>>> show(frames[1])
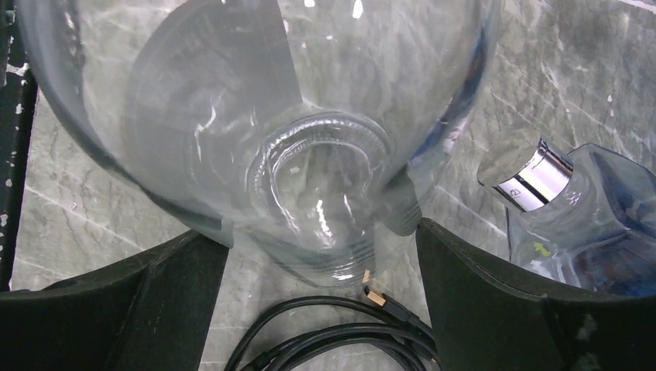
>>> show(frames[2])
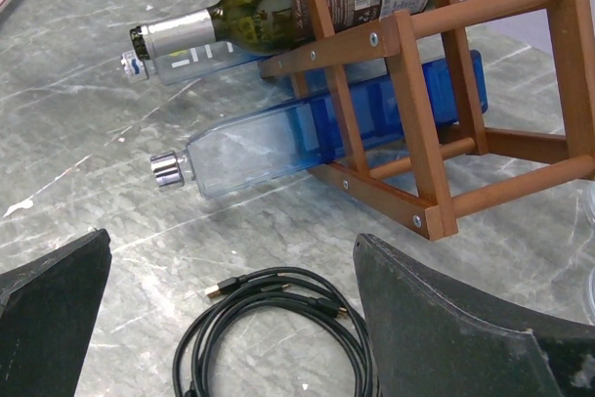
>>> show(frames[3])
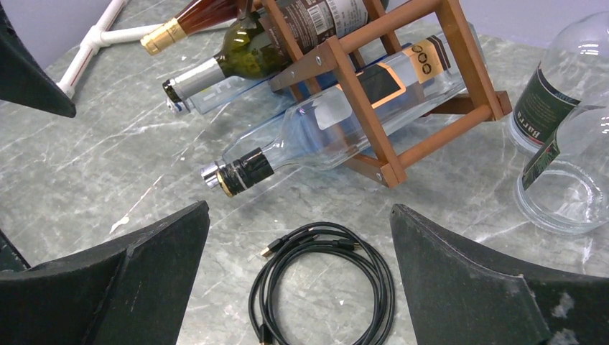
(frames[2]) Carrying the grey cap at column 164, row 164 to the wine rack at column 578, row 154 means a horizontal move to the right in the frame.
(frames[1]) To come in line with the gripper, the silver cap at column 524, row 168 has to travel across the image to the left.
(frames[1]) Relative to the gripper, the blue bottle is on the right.
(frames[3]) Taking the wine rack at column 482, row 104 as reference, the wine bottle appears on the left side in the photo.
